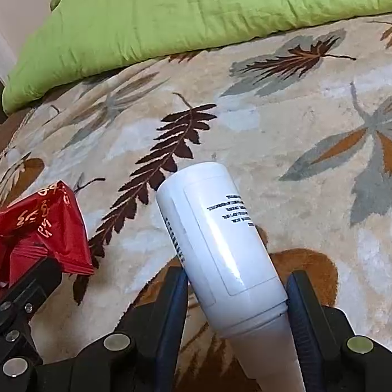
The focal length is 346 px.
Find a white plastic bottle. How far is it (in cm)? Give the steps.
Pixel: (219, 243)
Edge pixels: (201, 310), (277, 274)
Size in pixels = √((277 - 201)² + (310 - 274)²) = 84 px
Actual size ≈ 2.8 cm
Distance = focal length · actual size / size in pixels = 346 · 2.8 / 84 = 11.5 cm
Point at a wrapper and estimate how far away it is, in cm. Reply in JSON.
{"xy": [38, 232], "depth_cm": 17.8}
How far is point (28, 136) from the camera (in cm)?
49.9
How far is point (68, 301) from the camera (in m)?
0.225
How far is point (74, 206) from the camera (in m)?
0.189
